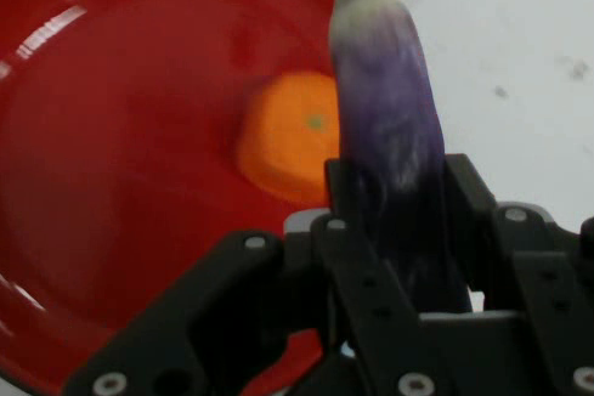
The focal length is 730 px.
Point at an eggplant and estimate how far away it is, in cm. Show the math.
Pixel: (385, 128)
Endpoints: (340, 133), (437, 118)
Span in the image = √((437 - 340)² + (133 - 118)²) = 98 px
True span ≈ 2.6 cm
Distance = focal length × true span / span in the image = 730 × 2.6 / 98 = 19.4 cm
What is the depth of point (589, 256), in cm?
14.8
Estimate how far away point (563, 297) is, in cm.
11.2
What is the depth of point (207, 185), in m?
0.360
